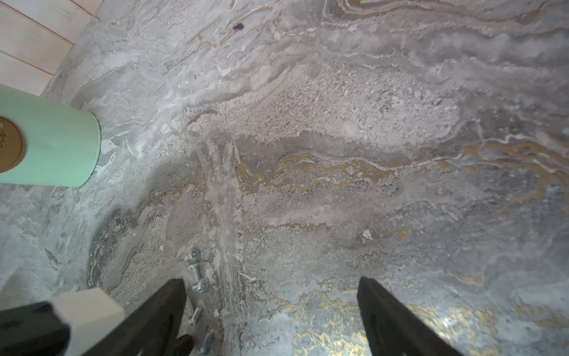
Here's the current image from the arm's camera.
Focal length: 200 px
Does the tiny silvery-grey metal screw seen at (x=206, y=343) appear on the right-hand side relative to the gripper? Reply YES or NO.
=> NO
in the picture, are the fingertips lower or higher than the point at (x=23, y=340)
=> higher
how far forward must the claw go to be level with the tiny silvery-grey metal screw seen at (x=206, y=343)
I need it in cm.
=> around 3 cm
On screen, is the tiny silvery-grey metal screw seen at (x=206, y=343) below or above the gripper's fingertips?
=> below
